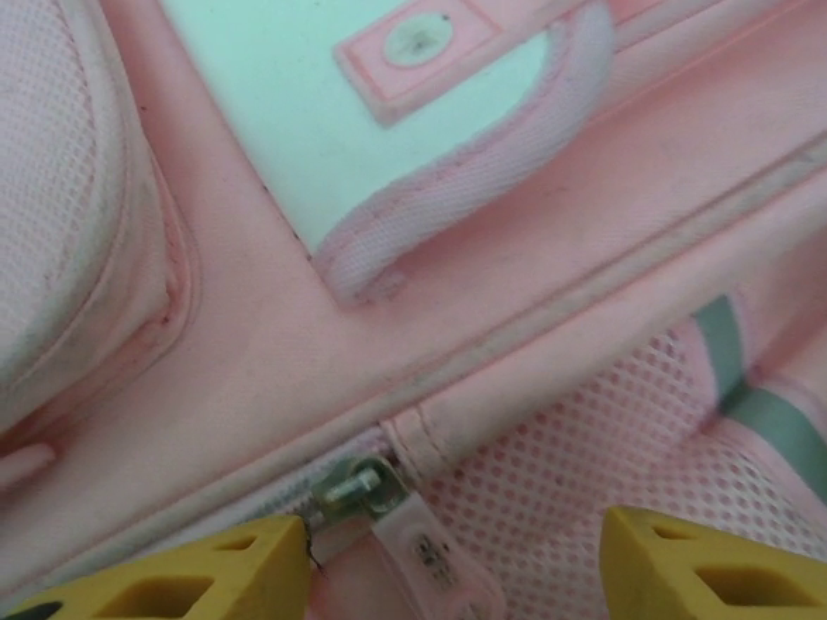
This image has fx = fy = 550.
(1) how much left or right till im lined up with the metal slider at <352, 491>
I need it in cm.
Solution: left by 1.7 cm
